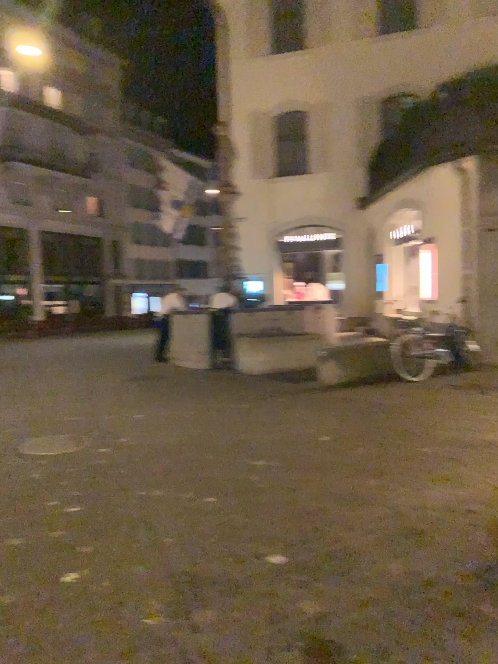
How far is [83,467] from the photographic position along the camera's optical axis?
490 cm

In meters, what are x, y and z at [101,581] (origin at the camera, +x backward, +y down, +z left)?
(-2.99, 1.39, 0.79)

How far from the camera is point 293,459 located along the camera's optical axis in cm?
470

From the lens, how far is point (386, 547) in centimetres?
316

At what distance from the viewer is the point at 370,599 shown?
8.81 feet

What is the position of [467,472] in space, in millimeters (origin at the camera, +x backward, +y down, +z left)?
(-4113, 1099, -1634)

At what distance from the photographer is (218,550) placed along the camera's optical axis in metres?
3.27

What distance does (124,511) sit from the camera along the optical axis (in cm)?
392

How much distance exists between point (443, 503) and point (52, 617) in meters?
2.46

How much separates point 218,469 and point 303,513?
3.75 ft

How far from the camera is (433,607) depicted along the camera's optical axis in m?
2.58

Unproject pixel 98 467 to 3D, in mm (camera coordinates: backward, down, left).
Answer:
(-4883, 1259, 1323)

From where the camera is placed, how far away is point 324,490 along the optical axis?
13.2 feet

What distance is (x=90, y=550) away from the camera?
3.35m

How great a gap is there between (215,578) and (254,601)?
1.03 feet
